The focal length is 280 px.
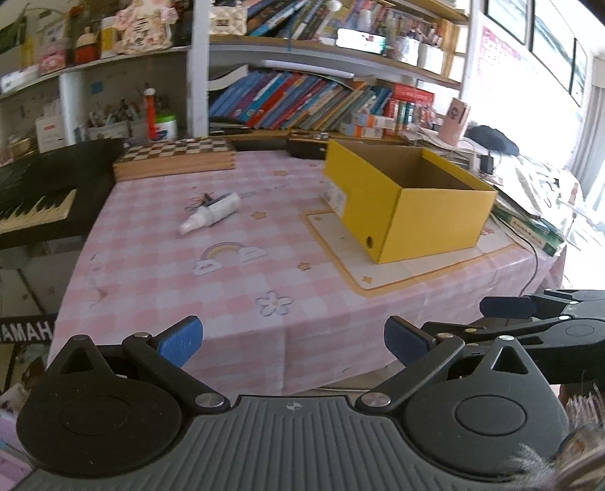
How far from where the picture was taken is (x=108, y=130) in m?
0.678

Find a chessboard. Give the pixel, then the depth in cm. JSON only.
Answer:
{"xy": [174, 161], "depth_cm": 56.7}

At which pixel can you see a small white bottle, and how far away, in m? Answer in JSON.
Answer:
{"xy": [212, 213], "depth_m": 0.411}

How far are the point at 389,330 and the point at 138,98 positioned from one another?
3.239 feet

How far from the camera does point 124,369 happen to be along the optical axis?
0.257ft

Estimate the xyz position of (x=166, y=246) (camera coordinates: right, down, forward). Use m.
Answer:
(-0.179, -0.007, 0.376)

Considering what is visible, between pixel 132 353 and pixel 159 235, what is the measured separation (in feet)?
1.170

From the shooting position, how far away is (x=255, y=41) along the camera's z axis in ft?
1.936

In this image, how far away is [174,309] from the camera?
28.8 centimetres

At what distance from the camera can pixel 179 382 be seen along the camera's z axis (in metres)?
0.066

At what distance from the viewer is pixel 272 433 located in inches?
1.96

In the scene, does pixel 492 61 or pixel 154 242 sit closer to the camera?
pixel 154 242

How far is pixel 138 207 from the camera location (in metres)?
0.460

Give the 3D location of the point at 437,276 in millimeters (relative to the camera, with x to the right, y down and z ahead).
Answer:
(214, 36, 377)

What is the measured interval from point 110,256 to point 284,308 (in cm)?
26.0

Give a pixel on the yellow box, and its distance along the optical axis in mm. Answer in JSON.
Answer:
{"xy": [412, 212], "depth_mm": 342}

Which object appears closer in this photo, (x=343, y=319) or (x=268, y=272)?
(x=343, y=319)

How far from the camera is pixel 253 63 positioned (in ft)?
2.258

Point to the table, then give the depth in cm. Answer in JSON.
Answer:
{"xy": [124, 291], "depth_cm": 29.9}

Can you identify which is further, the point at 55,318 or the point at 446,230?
the point at 55,318

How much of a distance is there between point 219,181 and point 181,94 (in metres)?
0.499
